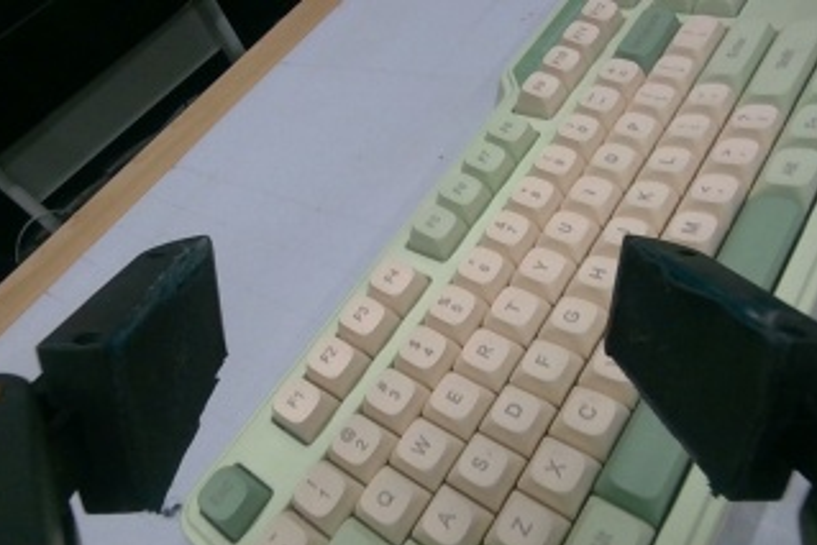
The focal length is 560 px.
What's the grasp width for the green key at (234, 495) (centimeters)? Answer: About 2.0 cm.
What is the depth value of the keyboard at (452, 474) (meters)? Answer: About 0.165 m.
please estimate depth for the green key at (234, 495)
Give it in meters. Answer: About 0.176 m.
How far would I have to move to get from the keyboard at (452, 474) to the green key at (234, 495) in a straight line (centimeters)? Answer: About 6.9 cm.
